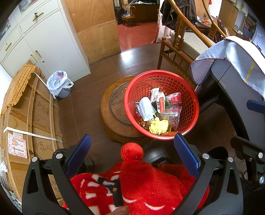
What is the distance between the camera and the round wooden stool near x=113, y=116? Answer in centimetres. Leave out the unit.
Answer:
41.8
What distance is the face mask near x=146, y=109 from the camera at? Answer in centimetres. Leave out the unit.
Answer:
28.2
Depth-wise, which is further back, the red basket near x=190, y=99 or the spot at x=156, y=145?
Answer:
spot at x=156, y=145
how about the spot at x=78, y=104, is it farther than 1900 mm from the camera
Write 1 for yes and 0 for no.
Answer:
0
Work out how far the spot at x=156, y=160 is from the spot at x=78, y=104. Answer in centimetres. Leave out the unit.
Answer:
79.5
